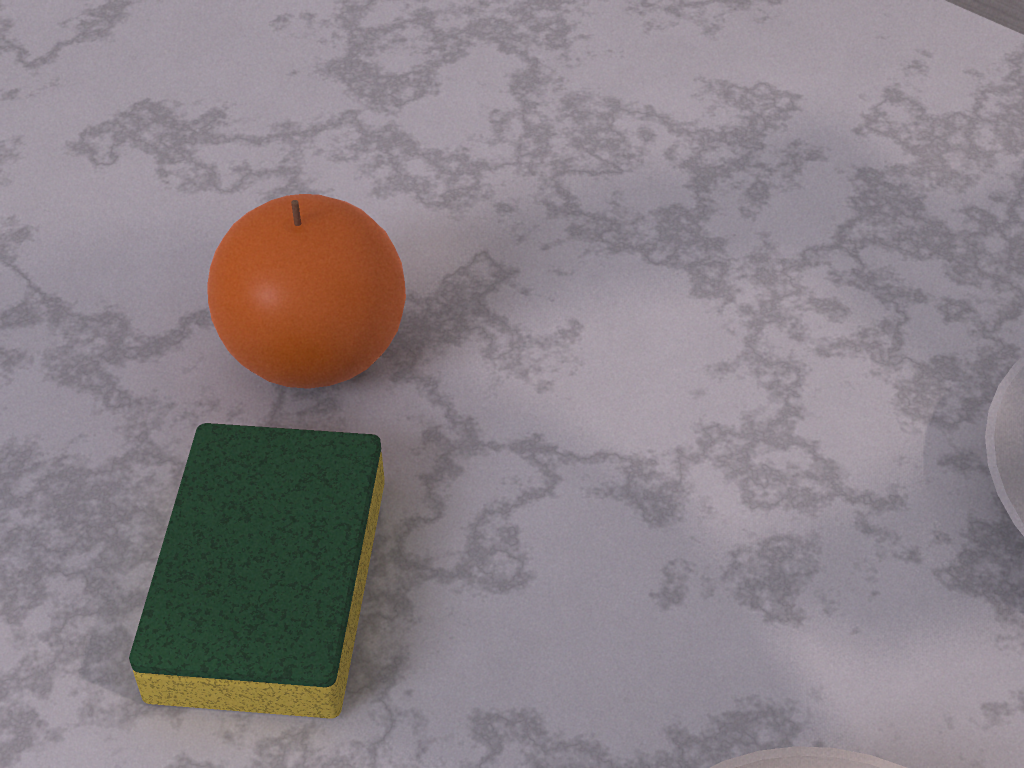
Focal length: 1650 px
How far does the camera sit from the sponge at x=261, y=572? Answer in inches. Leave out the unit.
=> 21.1
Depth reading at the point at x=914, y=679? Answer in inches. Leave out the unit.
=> 21.1
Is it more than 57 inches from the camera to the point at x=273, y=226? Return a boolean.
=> False
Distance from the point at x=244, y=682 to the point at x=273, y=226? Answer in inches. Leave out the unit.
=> 6.5
